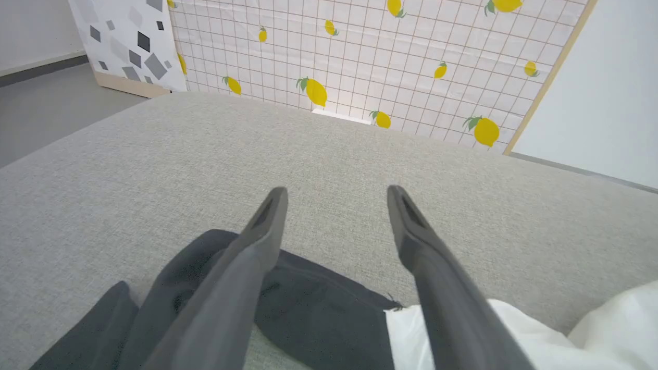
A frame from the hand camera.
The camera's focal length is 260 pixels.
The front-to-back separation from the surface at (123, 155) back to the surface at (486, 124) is 0.50m.
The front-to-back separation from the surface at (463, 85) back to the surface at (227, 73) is 0.20m.
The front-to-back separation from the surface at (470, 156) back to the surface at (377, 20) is 0.36m.
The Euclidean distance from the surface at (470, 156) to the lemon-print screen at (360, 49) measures 0.57m.
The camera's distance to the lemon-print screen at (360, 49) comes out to 0.76m.
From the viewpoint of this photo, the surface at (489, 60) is 0.69m away.
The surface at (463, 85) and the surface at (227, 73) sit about 0.81m from each other.
